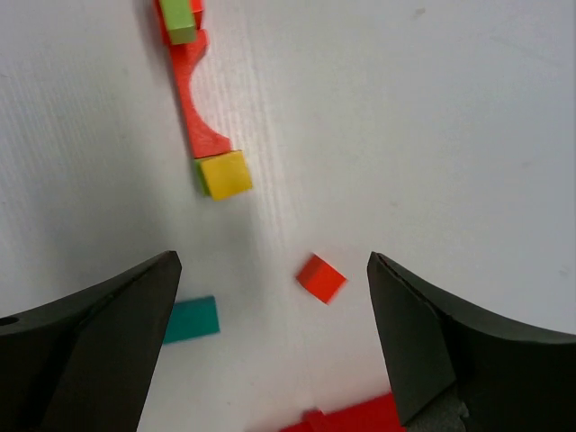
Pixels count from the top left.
Which direction, right or left, would the red arch need to go to end up on the other side of the orange cube near (322,277) as seen by the camera?
right
From the viewpoint of someone standing in front of the camera but facing toward the lens, on which side, right or left, does the orange cube near (322,277) sit relative to the yellow cube near (226,173)?
left
In the camera's view, which direction should the gripper travel to get farther from the red arch, right or left?
right
If you slide a sheet of paper up over the printed photo from its bottom edge, which of the orange cube near (322,277) or the yellow cube near (226,173) gets hidden first?
the orange cube
